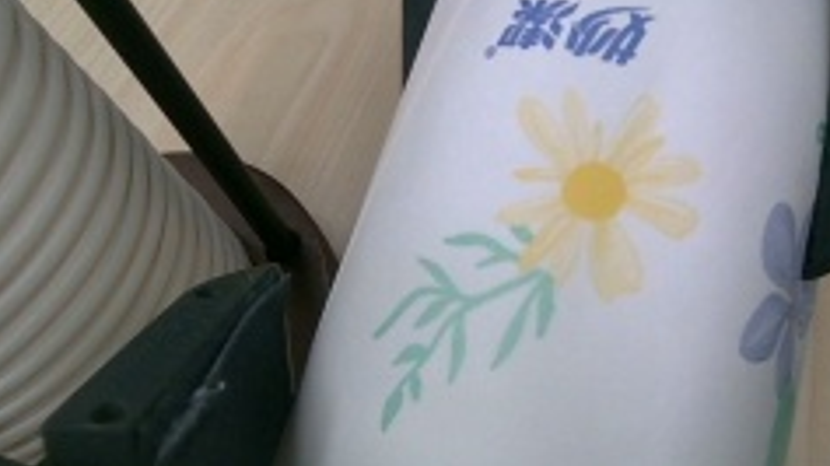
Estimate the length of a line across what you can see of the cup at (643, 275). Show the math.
Actual size: about 5.0 cm
Edges: (350, 238), (809, 296)
Size in pixels = sqrt((809 - 350)^2 + (296 - 238)^2) = 463 px
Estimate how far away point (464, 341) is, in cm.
7.1
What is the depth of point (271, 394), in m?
0.084
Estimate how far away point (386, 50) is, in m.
0.222
